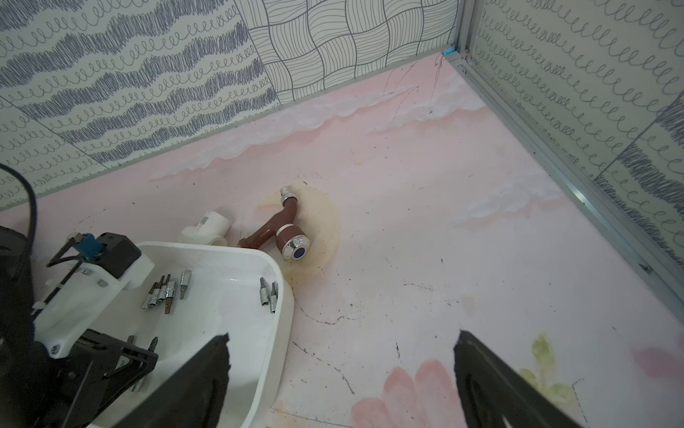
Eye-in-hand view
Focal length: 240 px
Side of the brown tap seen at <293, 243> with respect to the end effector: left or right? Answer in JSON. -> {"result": "left"}
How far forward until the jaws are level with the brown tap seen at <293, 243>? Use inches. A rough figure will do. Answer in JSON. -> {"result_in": 7}
